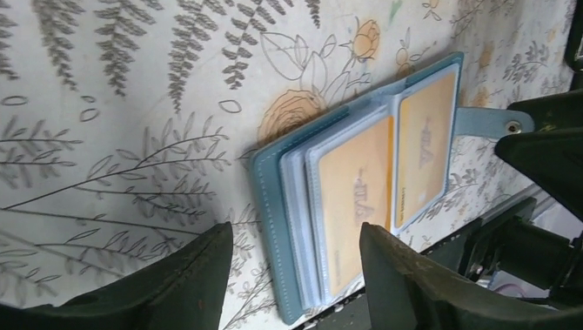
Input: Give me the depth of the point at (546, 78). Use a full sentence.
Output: The distance from the camera to the point at (546, 78) is 375 millimetres.
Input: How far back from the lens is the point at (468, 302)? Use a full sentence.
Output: The range from the camera to the point at (468, 302) is 68 millimetres.
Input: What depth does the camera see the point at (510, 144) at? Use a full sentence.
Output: The camera sees the point at (510, 144) at a depth of 213 millimetres.
